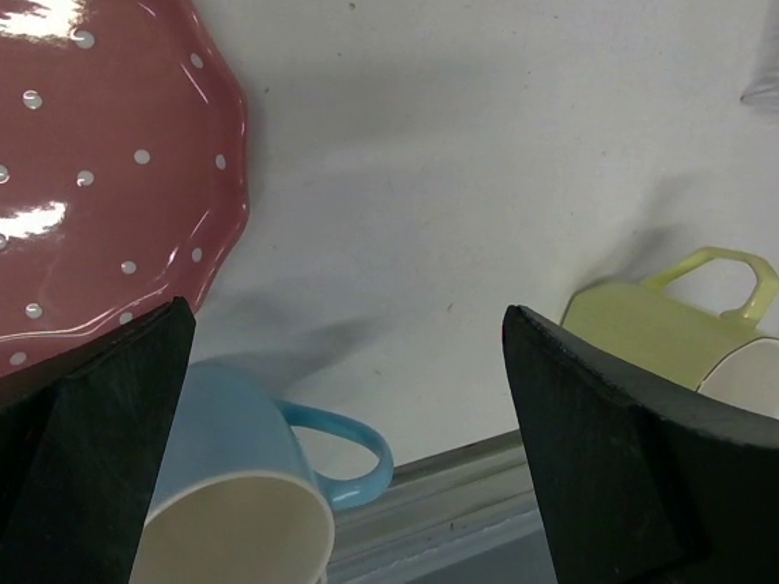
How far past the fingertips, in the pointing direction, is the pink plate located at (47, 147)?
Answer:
Counting only the direction the gripper points, the pink plate located at (47, 147) is ahead of the jaw tips by 3.7 in.
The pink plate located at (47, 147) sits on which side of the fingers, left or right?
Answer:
With respect to the fingers, the pink plate located at (47, 147) is located on the left.
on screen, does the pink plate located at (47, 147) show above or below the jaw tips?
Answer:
In the picture, the pink plate located at (47, 147) is above the jaw tips.
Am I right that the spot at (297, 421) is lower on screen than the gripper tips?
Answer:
Yes.
